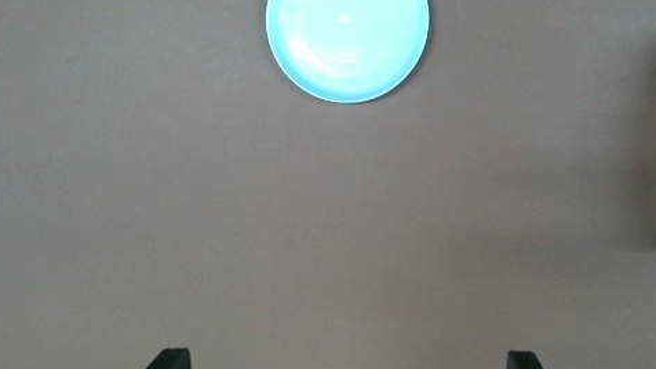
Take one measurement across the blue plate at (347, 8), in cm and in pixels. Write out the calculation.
True size ≈ 18.3 cm
Edges: (266, 18), (427, 18)
Size in pixels = 427 - 266 = 161 px
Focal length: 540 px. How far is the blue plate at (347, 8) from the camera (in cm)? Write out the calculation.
Distance = focal length · true size / size in pixels = 540 · 18.3 / 161 = 61.4 cm
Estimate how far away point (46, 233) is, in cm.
68.2
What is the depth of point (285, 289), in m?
0.672
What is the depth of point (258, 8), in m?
0.622
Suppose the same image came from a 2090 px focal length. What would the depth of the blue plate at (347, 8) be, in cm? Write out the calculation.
Distance = focal length · true size / size in pixels = 2090 · 18.3 / 161 = 237.6 cm
